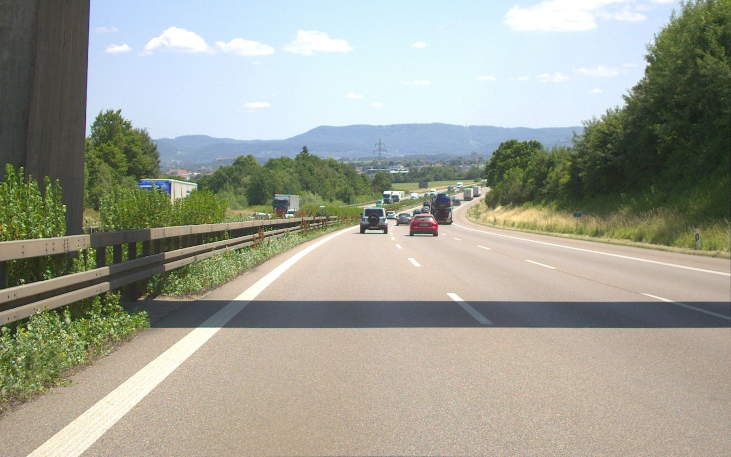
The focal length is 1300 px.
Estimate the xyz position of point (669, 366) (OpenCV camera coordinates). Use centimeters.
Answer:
(308, 143, 1311)

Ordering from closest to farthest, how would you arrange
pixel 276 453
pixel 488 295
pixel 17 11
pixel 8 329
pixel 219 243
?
pixel 276 453
pixel 8 329
pixel 17 11
pixel 488 295
pixel 219 243

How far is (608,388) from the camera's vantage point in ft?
37.5

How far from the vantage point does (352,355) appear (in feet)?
45.6

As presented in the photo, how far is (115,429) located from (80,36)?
11.0 metres

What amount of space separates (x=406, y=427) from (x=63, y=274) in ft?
21.1

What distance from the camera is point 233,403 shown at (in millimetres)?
10362

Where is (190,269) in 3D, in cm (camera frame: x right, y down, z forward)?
(-347, 90, 2621)

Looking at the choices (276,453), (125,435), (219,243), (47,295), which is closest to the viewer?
(276,453)

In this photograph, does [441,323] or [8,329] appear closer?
[8,329]

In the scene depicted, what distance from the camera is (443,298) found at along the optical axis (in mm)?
22981

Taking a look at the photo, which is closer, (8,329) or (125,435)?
(125,435)

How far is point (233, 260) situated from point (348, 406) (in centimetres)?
1780

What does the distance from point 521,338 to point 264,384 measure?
16.8ft

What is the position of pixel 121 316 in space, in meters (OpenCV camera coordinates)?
(-3.04, 1.16, 16.41)

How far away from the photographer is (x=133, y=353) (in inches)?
544

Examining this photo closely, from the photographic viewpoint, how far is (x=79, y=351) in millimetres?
12126

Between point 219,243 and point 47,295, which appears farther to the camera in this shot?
point 219,243

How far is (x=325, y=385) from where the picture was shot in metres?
11.5

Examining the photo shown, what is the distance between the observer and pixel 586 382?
11819mm

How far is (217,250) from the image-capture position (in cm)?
2820

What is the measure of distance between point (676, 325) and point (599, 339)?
8.27 feet

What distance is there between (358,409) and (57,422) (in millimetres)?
2277
